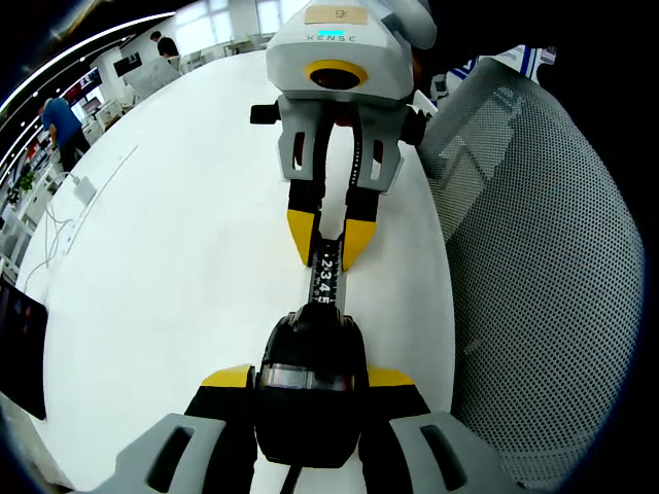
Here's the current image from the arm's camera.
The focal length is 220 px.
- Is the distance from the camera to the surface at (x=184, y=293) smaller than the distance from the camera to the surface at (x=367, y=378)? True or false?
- False.
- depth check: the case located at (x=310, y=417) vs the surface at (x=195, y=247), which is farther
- The surface at (x=195, y=247).
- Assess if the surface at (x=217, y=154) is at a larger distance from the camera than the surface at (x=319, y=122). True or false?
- True.
